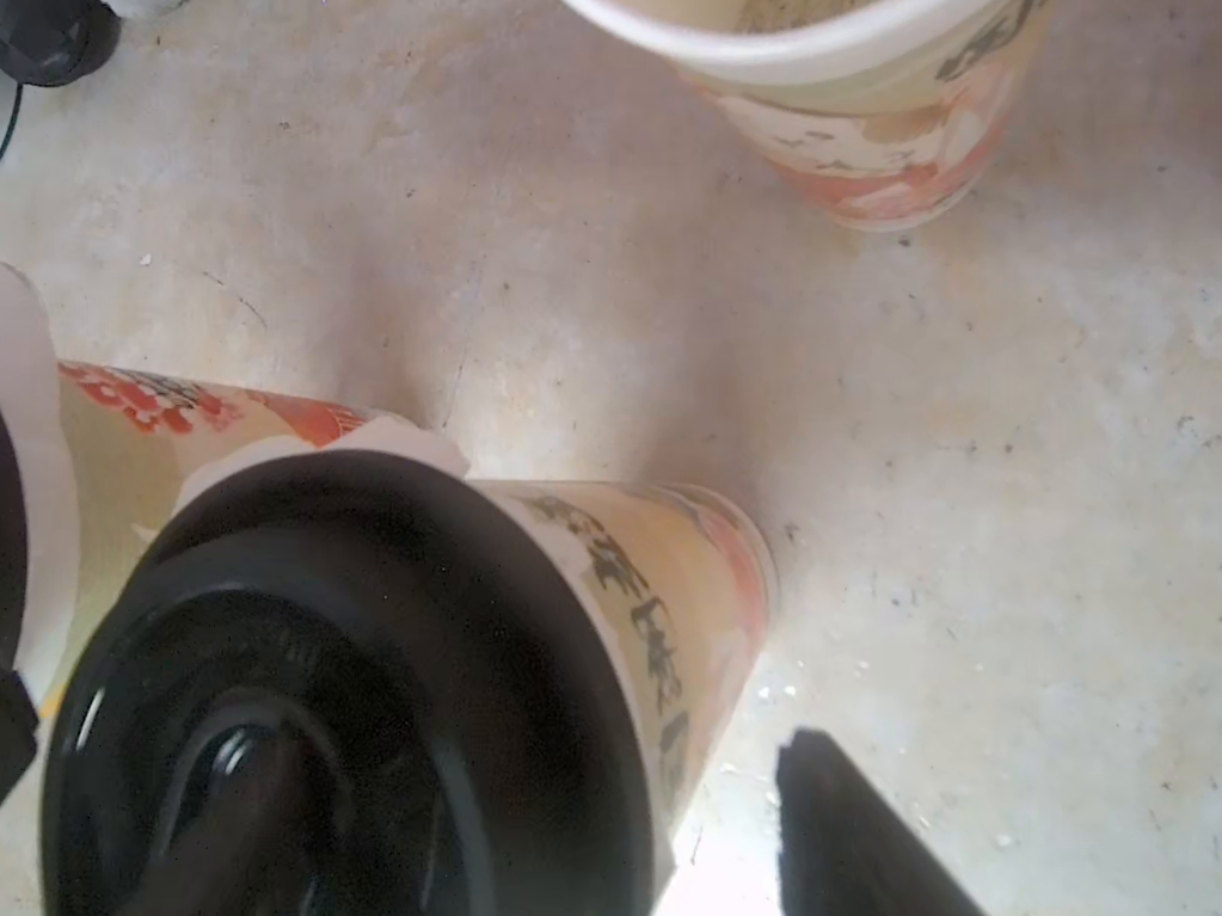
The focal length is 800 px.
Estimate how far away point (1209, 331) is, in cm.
21.0
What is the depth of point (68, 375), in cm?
18.3
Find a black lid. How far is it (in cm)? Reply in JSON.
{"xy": [339, 606], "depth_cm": 9.0}
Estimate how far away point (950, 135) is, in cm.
15.3
